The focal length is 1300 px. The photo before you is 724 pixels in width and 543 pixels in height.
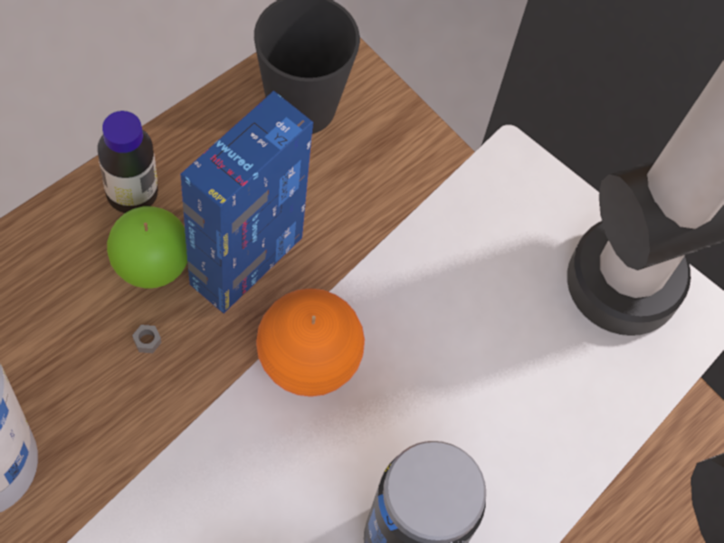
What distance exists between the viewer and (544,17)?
1.550 m

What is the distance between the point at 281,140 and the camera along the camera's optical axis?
90.6 cm

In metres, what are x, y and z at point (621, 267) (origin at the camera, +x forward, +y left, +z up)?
(1.014, -0.202, 0.003)

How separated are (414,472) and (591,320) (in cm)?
27.4

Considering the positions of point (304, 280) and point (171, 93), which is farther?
point (171, 93)

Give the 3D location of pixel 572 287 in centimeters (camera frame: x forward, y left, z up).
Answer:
(106.3, -17.2, -1.3)

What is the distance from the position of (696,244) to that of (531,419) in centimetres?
19.2

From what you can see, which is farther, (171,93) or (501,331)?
(171,93)

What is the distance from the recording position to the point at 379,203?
1099 mm

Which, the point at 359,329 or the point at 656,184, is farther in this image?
the point at 359,329

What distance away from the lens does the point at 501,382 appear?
1037 mm

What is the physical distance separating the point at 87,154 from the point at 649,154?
0.874 m

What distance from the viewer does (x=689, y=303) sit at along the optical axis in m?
1.082

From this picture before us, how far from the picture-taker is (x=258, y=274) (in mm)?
1047

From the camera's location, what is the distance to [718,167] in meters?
0.847

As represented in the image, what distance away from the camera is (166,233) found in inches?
39.62

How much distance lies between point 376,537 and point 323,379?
12.9cm
